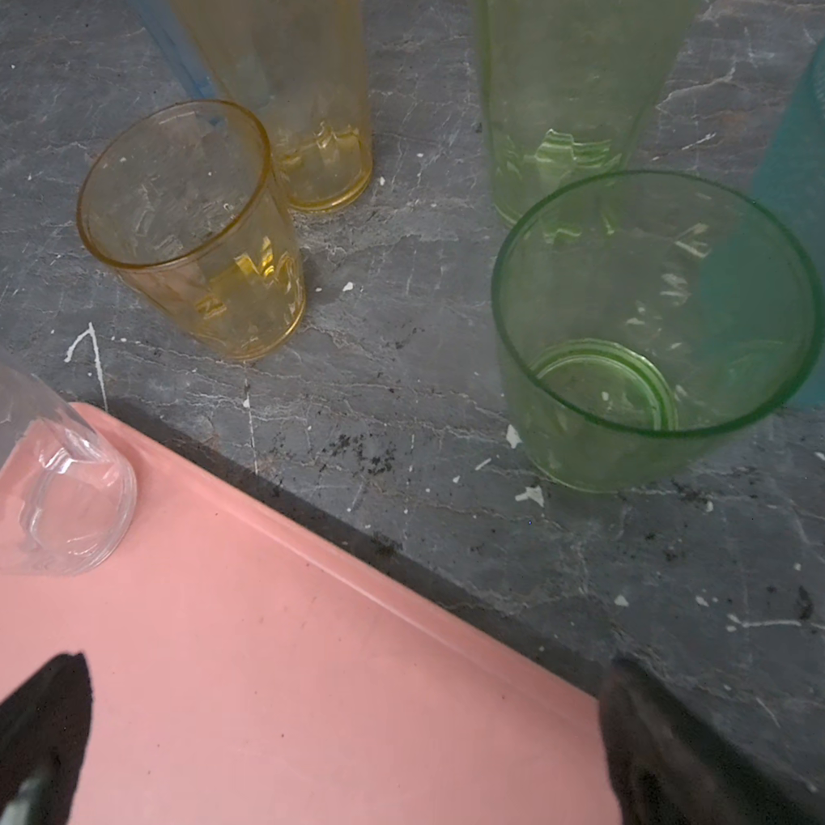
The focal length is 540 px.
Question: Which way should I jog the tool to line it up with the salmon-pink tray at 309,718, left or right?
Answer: left

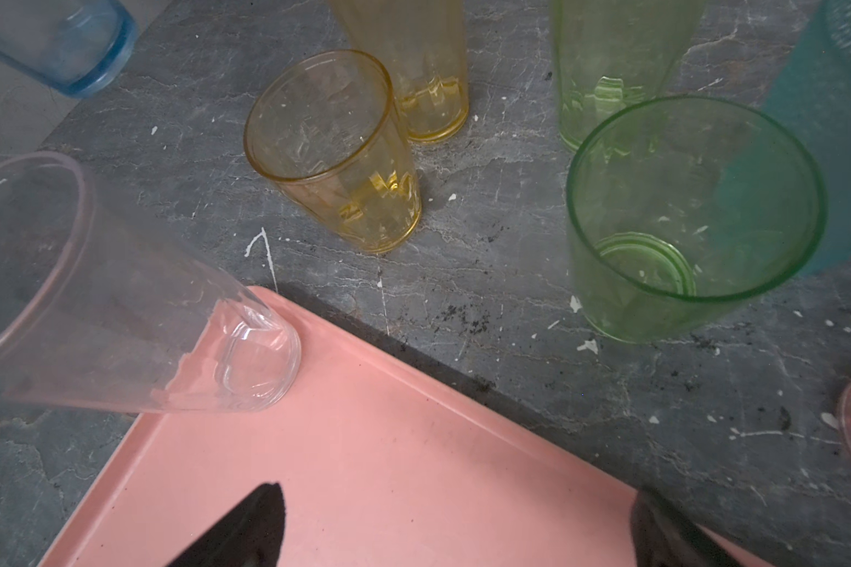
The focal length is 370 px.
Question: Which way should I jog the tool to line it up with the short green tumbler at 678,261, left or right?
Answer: right

